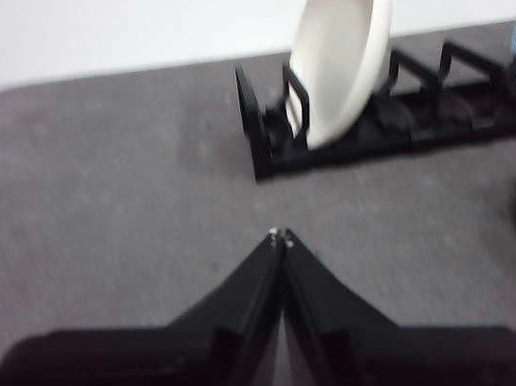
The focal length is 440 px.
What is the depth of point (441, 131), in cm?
42.6
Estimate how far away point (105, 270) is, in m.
0.319
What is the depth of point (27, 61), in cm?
69.7
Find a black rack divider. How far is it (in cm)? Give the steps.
Position in the image: (454, 117)
Edges: (407, 55), (418, 149)
Apparent size = √((418 − 407)² + (149 − 55)²) = 95 px
Physical size ≈ 9.9 cm
Distance from the camera = focal length × physical size / apparent size = 440 × 9.9 / 95 = 45.9 cm
